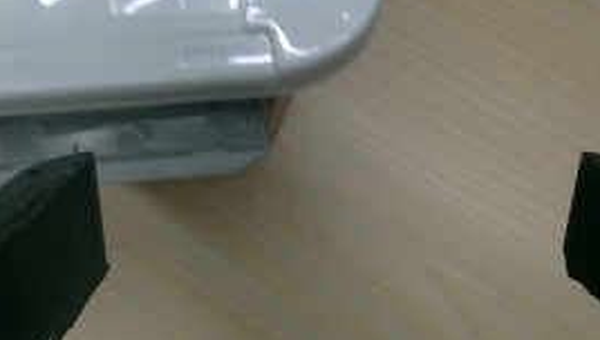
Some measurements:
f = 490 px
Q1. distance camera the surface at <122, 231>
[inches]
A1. 9.7 inches

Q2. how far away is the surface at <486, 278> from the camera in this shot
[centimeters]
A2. 25.8 centimeters

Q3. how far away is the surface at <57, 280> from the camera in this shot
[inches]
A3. 2.9 inches

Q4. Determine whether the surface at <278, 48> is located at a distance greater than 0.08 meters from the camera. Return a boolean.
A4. true

